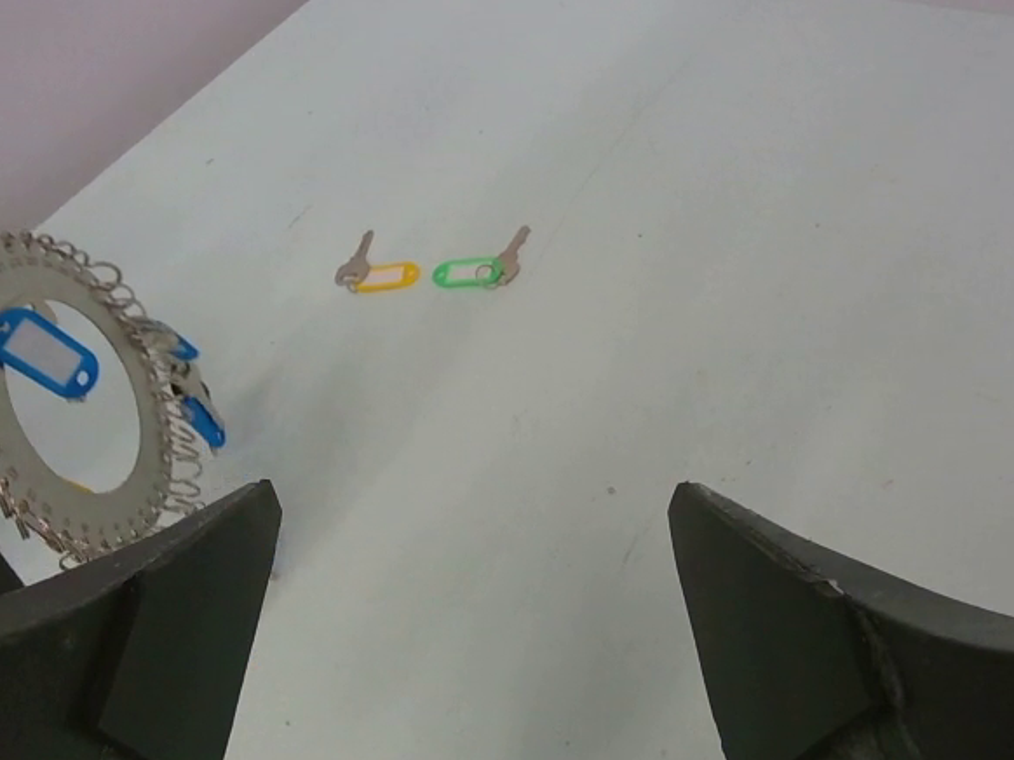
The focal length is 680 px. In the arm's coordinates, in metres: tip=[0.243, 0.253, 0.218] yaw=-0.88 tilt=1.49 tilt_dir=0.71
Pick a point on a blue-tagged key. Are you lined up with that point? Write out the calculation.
Blue-tagged key: at (27, 344)
Going straight down, the gripper lands at: (585, 701)
Gap right in the image ≈ -0.183 m
Gap up in the image ≈ 0.099 m
Image right, in the arm's axes = (cos(yaw), sin(yaw)) = (cos(-0.88), sin(-0.88)) = (0.637, -0.771)
Image up, in the arm's axes = (-sin(yaw), cos(yaw)) = (0.771, 0.637)
Move = gap right × image right + gap up × image up = -0.183 × (0.637, -0.771) + 0.099 × (0.771, 0.637) = (-0.040, 0.204) m
Goal = tip + move = (0.243, 0.253) + (-0.040, 0.204) = (0.203, 0.457) m
Length of the move = √((-0.040)² + 0.204²) = 0.208 m
Lined up (within 0.02 m)? 0.208 ≥ 0.02, so no
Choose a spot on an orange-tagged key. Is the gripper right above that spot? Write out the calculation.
Orange-tagged key: at (387, 278)
Going straight down, the gripper lands at: (585, 701)
Gap right in the image ≈ -0.113 m
Gap up in the image ≈ 0.283 m
Image right, in the arm's axes = (cos(yaw), sin(yaw)) = (cos(-0.88), sin(-0.88)) = (0.637, -0.771)
Image up, in the arm's axes = (-sin(yaw), cos(yaw)) = (0.771, 0.637)
Move = gap right × image right + gap up × image up = -0.113 × (0.637, -0.771) + 0.283 × (0.771, 0.637) = (0.146, 0.267) m
Goal = tip + move = (0.243, 0.253) + (0.146, 0.267) = (0.389, 0.520) m
Length of the move = √(0.146² + 0.267²) = 0.304 m
Lined up (within 0.02 m)? 0.304 ≥ 0.02, so no
